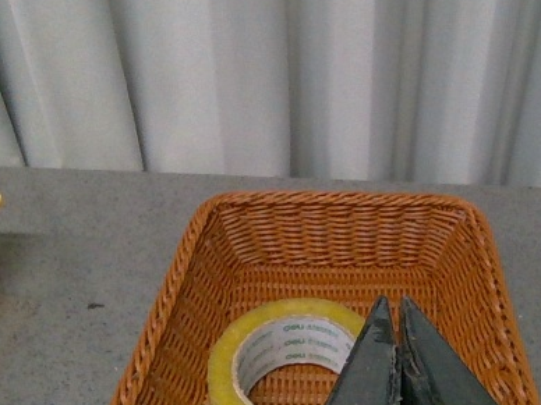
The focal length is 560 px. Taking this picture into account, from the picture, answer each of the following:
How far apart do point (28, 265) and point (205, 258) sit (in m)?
0.191

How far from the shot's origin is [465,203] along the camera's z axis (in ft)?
1.492

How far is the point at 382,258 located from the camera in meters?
0.484

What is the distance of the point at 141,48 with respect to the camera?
591 millimetres

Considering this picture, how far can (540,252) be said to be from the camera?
0.511 metres

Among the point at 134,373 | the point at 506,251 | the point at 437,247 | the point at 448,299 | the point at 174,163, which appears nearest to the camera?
the point at 134,373

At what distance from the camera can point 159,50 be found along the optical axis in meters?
0.585

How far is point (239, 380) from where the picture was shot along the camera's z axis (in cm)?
33.7

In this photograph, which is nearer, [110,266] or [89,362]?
[89,362]

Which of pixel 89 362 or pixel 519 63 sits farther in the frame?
pixel 519 63

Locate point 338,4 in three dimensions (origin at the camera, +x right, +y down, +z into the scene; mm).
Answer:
(66, -192, 528)

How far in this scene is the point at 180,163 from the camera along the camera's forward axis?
663 mm

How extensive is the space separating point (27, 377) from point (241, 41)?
34.4cm

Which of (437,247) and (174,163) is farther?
(174,163)

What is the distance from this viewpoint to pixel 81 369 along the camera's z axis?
436 mm

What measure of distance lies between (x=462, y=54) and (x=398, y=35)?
7.1 cm

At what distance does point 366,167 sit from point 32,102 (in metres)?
0.379

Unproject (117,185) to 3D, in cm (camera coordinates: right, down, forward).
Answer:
(-17.1, -1.9, 65.0)

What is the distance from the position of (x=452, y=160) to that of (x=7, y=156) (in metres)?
0.523

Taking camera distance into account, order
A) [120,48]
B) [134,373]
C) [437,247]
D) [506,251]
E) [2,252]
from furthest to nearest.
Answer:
[120,48] > [2,252] > [506,251] > [437,247] > [134,373]

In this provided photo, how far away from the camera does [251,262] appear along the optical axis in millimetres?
499

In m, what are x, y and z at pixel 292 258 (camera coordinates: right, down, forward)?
(0.020, 0.049, 0.495)

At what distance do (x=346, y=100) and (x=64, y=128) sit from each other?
313 millimetres
